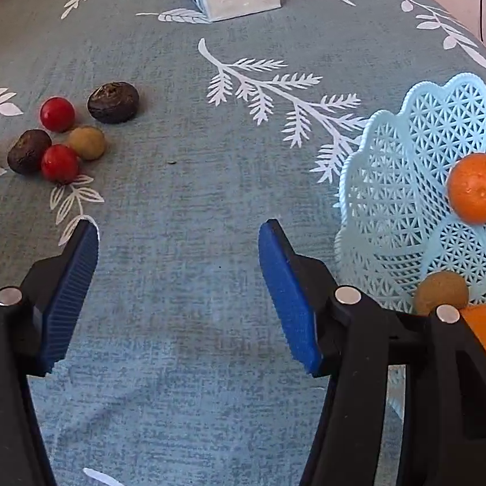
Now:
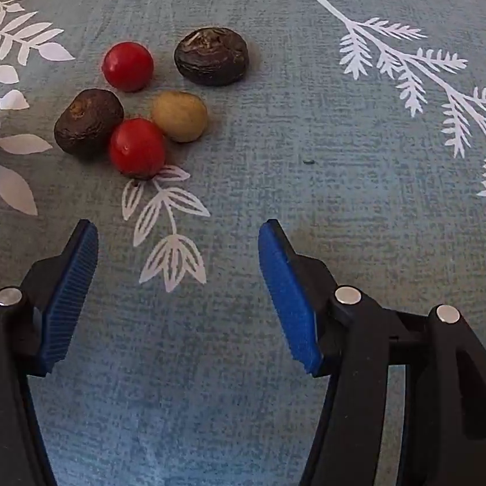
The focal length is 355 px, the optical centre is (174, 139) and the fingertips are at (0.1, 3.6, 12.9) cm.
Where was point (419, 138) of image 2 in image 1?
[260, 138]
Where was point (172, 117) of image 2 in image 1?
[81, 143]
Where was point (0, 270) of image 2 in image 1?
out of view
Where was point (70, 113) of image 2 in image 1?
[16, 145]
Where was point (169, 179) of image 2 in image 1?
[80, 183]
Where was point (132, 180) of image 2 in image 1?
[56, 185]
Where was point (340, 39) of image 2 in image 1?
[211, 79]
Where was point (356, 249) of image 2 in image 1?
[201, 213]
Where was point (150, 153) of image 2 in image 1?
[67, 167]
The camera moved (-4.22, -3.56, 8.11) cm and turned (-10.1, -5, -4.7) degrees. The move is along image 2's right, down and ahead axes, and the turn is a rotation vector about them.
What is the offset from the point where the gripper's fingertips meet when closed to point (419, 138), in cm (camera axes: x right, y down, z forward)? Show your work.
Match in image 1: (260, 138)
Lens distortion: too large to triangulate
Depth ≈ 14.8 cm
Right of the camera ≈ 12.3 cm
Down from the camera ≈ -0.1 cm
Offset = (right, down, depth) - fingertips = (12.3, -0.1, 14.8) - (0.1, 3.6, 12.9) = (12.2, -3.7, 1.9) cm
Is that point where the fingertips would close? no
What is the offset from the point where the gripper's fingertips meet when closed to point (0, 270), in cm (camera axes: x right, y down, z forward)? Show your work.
Match in image 1: out of view, so can't triangulate
Depth ≈ 14.6 cm
Right of the camera ≈ -8.3 cm
Down from the camera ≈ 6.2 cm
Offset = (right, down, depth) - fingertips = (-8.3, 6.2, 14.6) - (0.1, 3.6, 12.9) = (-8.4, 2.6, 1.7) cm
Is that point where the fingertips would close? no
